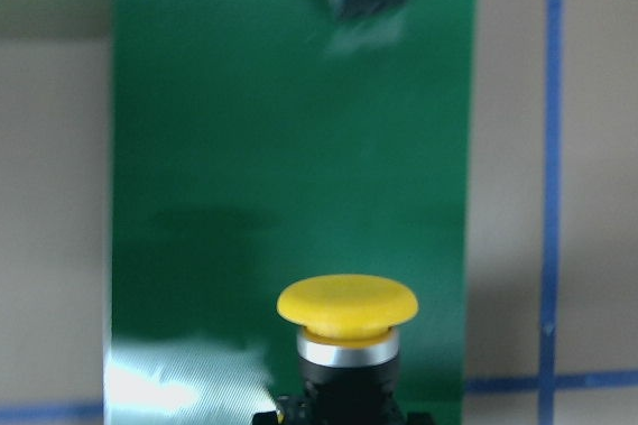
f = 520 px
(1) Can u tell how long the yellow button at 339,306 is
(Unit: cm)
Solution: 3.9 centimetres.
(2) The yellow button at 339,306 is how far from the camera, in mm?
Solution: 136 millimetres.
